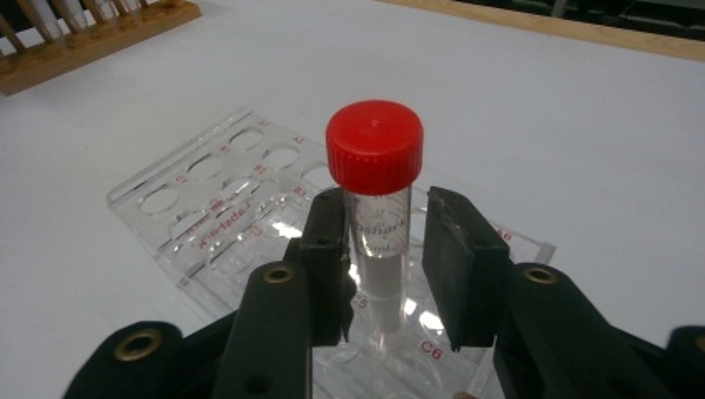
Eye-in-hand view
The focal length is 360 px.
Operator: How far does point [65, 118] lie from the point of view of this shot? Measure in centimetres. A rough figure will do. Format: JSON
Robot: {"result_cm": 33}
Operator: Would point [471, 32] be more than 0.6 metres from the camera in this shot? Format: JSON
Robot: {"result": false}
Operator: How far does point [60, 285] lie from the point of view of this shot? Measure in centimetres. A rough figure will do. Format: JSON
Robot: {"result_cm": 21}
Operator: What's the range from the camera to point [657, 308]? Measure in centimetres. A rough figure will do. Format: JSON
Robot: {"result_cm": 17}
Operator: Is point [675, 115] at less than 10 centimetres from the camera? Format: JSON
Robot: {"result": false}
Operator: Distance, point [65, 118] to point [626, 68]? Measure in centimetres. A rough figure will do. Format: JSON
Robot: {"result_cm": 51}
